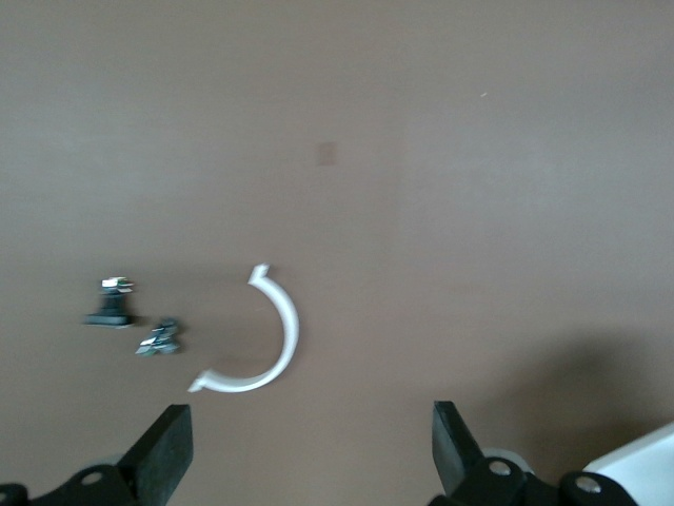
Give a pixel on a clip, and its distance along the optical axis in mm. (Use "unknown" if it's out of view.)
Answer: (291, 329), 543mm
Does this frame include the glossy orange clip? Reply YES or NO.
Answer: NO
